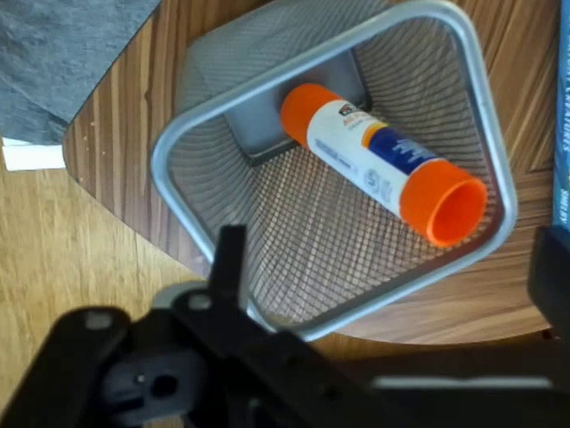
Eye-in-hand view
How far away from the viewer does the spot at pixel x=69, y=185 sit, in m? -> 1.396 metres
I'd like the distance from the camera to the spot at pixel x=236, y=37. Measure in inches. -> 8.8 inches
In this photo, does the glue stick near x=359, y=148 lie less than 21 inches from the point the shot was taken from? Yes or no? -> yes
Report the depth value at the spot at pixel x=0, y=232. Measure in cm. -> 143.3 centimetres
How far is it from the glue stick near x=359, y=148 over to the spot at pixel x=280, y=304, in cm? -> 15.3 centimetres
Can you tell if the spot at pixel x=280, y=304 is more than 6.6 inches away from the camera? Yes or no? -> yes
